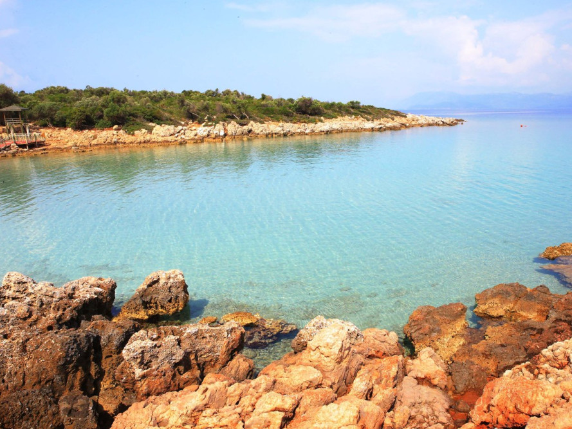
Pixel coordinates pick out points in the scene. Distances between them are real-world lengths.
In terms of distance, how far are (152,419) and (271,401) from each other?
1749 mm

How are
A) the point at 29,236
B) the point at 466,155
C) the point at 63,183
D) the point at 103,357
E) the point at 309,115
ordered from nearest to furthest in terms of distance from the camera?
1. the point at 103,357
2. the point at 29,236
3. the point at 63,183
4. the point at 466,155
5. the point at 309,115

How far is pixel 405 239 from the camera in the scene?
49.5 feet

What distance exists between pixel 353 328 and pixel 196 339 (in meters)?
3.24

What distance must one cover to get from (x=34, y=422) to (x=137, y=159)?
114 ft

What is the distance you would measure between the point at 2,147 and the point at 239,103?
110 feet

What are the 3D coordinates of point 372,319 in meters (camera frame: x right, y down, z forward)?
(2.30, 2.79, 9.88)

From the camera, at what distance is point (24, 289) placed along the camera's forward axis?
897cm

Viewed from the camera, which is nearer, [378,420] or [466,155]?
[378,420]

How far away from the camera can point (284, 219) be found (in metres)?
18.1

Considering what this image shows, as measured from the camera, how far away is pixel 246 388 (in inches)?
234

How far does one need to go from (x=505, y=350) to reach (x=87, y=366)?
7992mm

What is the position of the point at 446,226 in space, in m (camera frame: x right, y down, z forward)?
(7.10, 0.51, 16.39)

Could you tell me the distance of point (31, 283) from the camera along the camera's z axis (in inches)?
359

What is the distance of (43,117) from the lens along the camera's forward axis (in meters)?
48.3

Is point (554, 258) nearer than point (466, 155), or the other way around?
point (554, 258)

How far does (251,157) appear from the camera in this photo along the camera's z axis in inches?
1497

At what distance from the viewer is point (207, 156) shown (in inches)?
1541

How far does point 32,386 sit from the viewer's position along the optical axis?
640 cm

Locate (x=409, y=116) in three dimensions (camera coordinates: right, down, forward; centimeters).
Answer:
(2547, -2016, 7677)

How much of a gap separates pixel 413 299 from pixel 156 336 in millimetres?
7054

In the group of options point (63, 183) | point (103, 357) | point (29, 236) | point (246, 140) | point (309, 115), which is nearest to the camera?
point (103, 357)

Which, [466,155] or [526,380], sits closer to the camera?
[526,380]
